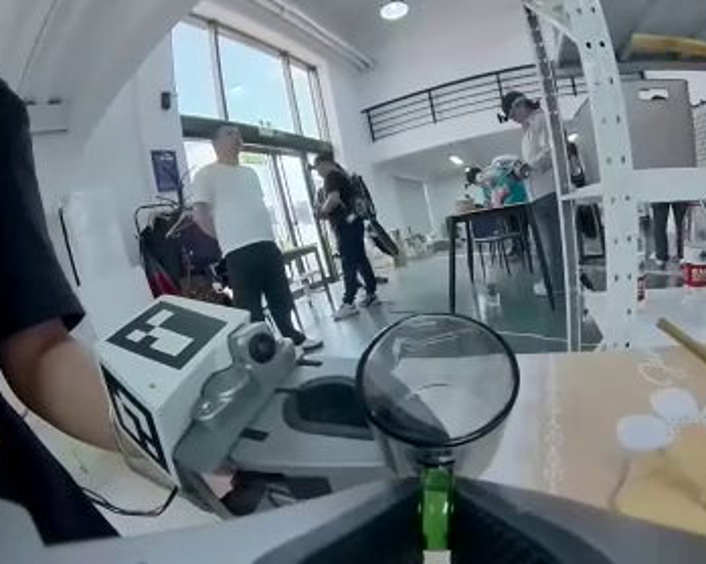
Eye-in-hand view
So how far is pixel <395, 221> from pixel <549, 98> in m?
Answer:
5.11 m.
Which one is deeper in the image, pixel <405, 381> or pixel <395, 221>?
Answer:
Pixel <395, 221>.
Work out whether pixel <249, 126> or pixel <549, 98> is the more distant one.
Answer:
Pixel <249, 126>.
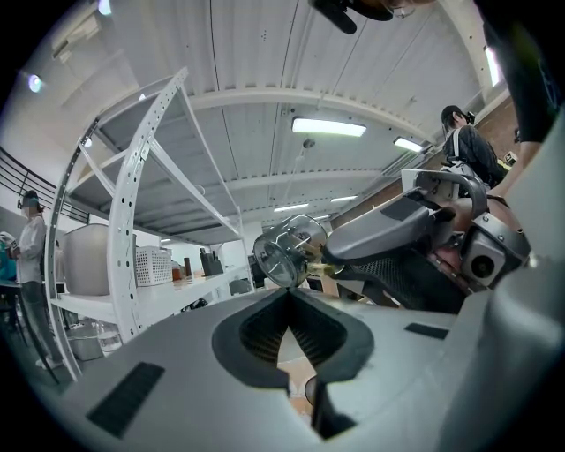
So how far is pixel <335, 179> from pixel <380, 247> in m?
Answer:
4.19 m.
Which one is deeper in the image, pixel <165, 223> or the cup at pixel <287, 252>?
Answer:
Pixel <165, 223>.
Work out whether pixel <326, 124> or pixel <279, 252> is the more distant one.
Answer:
Pixel <326, 124>.
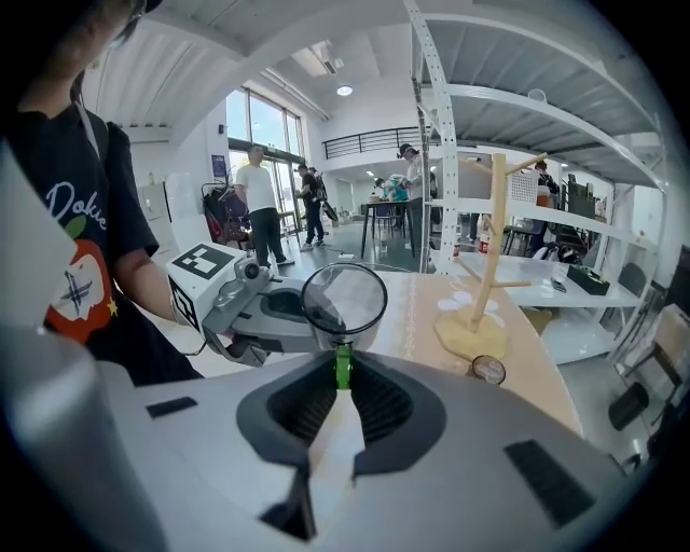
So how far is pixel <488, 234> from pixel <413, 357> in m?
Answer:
1.00 m.
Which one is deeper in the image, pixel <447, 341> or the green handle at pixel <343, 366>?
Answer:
Pixel <447, 341>.
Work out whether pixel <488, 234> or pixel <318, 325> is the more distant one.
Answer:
Pixel <488, 234>.
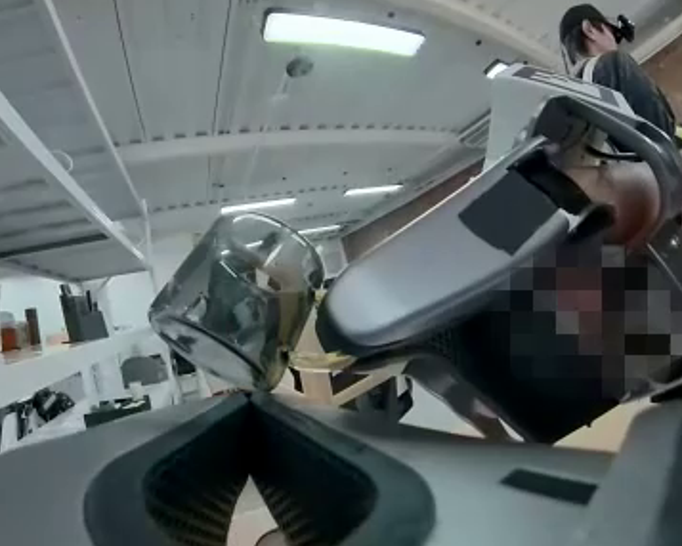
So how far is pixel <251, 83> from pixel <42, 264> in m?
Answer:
2.16 m.
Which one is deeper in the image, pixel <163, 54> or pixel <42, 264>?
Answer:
Pixel <163, 54>.
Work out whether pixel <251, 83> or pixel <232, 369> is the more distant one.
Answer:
Pixel <251, 83>.
